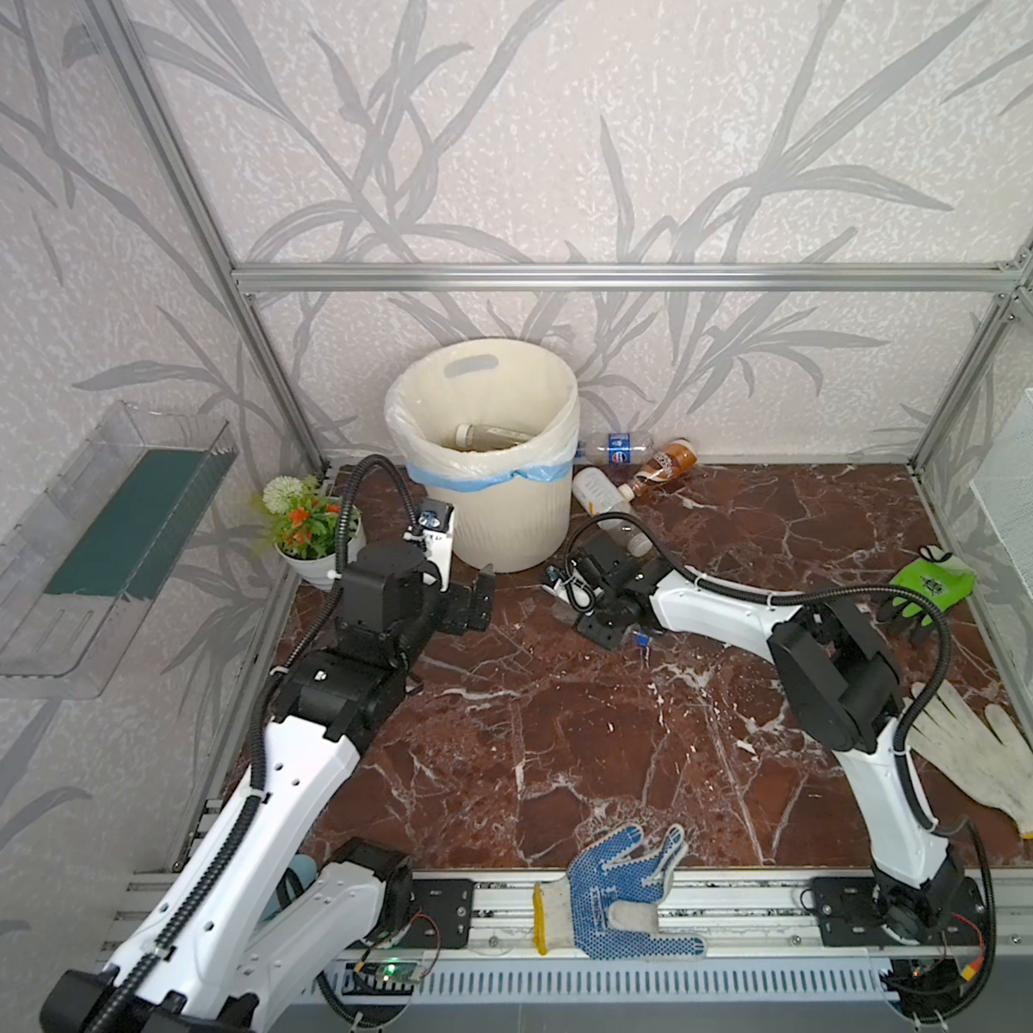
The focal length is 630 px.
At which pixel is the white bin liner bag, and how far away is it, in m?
(460, 415), 1.071 m
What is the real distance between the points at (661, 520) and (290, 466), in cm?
70.7
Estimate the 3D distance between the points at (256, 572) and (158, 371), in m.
0.367
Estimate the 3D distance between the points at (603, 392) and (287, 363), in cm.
55.3
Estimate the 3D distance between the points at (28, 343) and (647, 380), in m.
0.845
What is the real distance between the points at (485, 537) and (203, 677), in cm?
45.6
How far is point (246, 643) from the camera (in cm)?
104.3
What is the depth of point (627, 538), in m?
1.074
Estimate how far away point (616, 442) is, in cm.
120.9
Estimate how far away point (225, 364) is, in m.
0.990
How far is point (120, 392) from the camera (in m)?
0.771
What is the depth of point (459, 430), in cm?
107.3
